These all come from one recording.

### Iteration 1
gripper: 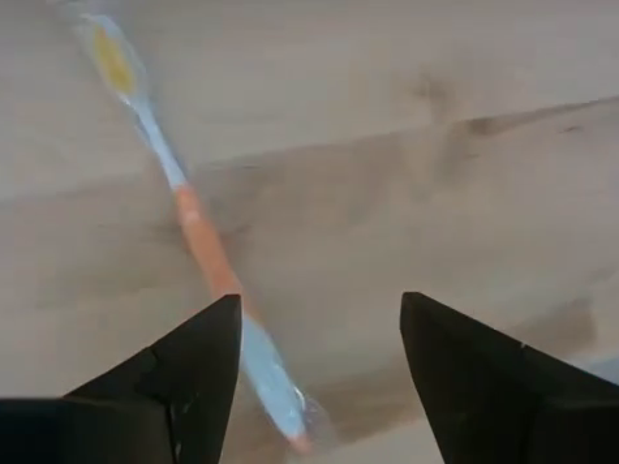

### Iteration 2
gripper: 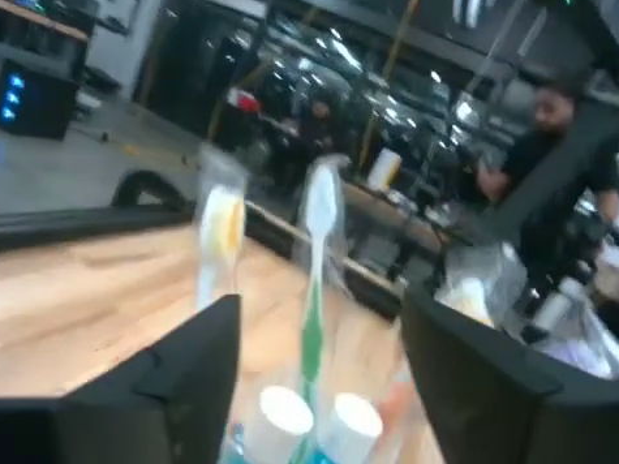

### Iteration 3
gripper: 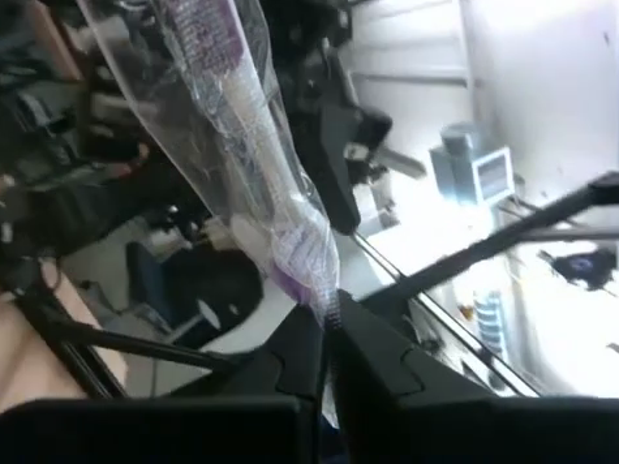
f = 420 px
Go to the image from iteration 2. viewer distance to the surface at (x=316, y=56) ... 481.1 centimetres.
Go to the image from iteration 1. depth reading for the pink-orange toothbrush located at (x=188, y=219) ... 16.5 centimetres.
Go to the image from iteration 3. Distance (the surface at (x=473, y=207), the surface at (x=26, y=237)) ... 303.7 centimetres.
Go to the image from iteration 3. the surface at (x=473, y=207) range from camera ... 314.9 centimetres.
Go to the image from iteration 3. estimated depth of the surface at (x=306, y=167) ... 23.1 centimetres.
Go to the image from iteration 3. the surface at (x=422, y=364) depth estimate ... 6.9 centimetres.
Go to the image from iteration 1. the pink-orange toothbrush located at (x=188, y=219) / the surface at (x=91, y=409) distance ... 13.2 centimetres.
